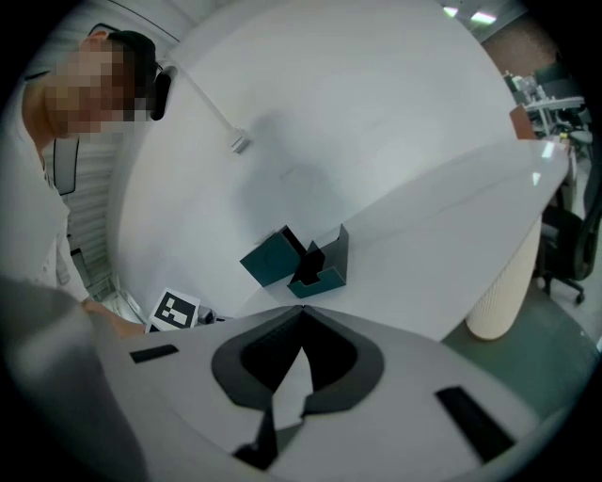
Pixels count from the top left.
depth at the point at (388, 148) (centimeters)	46.7
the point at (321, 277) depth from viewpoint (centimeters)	27.5
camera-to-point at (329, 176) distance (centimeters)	54.1
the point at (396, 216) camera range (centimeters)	34.8
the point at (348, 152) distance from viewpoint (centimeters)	49.8
